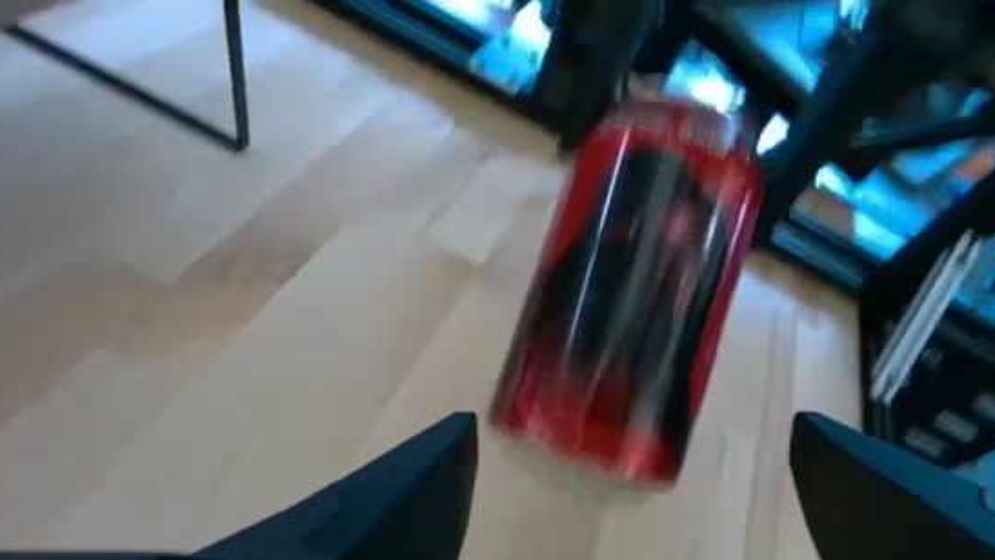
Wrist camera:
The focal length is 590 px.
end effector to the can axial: 0.064 m
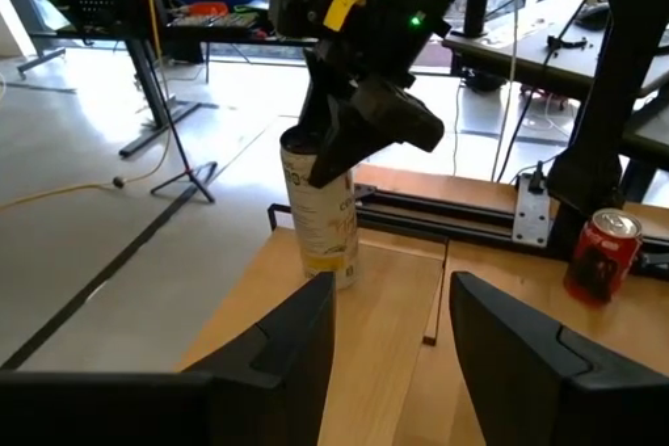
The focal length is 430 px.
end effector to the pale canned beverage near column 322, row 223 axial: 0.246 m
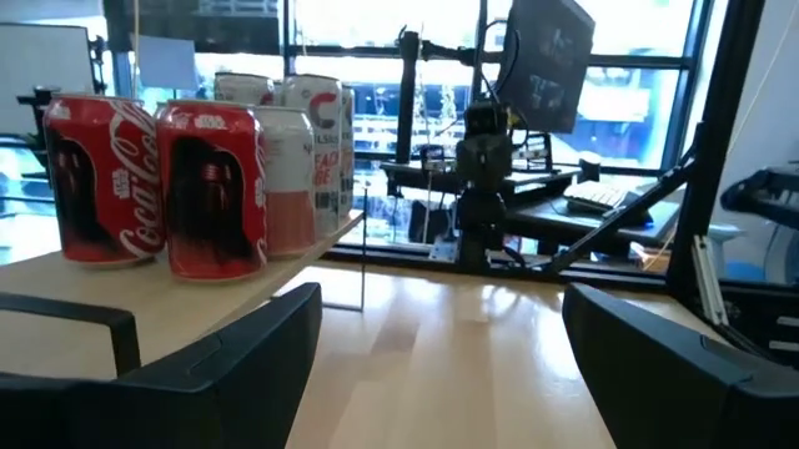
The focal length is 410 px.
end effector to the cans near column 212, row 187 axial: 0.150 m
